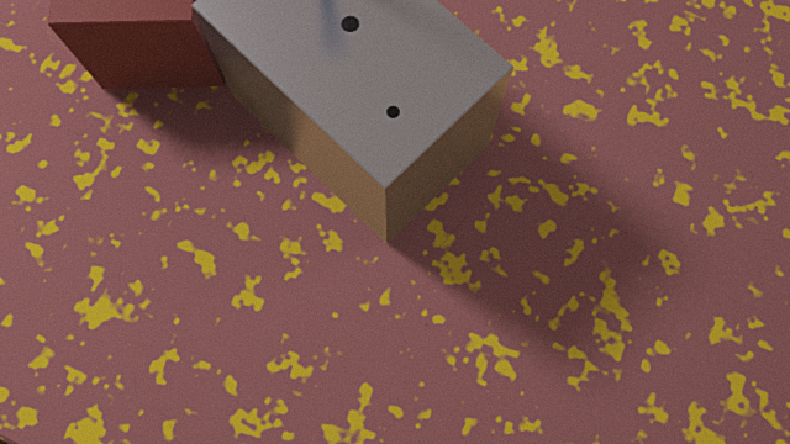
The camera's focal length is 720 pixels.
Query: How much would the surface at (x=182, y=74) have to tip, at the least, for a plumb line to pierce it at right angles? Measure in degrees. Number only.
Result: 90
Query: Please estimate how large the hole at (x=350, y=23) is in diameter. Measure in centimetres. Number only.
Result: 0.6
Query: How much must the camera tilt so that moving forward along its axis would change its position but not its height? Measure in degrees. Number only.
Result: 74
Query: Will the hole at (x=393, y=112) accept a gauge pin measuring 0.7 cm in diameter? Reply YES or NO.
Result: NO
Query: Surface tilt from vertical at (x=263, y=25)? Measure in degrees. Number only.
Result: 90
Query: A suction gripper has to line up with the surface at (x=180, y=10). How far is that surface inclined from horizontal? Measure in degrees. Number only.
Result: 0
